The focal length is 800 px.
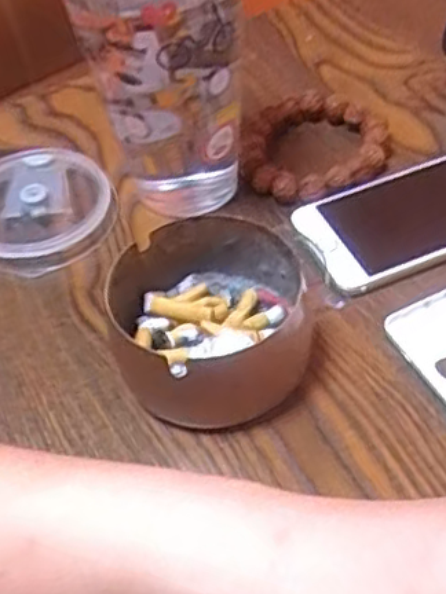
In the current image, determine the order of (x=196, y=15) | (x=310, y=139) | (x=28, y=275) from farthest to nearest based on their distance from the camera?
(x=310, y=139) > (x=28, y=275) > (x=196, y=15)

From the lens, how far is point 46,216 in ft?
1.447

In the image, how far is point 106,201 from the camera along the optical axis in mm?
430

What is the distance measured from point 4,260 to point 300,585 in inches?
11.37

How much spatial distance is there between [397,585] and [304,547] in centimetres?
2.7

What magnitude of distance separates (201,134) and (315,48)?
0.614 feet

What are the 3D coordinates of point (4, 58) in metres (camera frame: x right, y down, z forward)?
(-0.312, -0.341, 1.195)

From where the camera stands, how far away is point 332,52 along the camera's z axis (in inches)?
21.13

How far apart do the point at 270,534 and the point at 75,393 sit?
0.188 metres

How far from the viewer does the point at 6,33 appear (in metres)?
1.138

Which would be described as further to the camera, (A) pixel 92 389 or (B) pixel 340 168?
(B) pixel 340 168

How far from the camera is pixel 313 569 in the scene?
0.607 feet

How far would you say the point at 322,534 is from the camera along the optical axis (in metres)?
0.192

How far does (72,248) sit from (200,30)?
0.430 ft

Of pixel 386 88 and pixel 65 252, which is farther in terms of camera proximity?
pixel 386 88

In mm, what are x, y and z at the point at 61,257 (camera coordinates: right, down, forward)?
(-84, -20, 423)

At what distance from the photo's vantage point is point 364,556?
0.182 m

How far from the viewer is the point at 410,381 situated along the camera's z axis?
351 mm

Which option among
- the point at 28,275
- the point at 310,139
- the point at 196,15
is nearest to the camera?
the point at 196,15

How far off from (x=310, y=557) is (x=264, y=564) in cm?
1.1

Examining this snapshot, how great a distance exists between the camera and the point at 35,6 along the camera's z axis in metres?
1.102

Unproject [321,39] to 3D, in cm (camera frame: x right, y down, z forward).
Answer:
(6.7, -17.3, 54.9)

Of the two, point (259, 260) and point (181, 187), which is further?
point (181, 187)
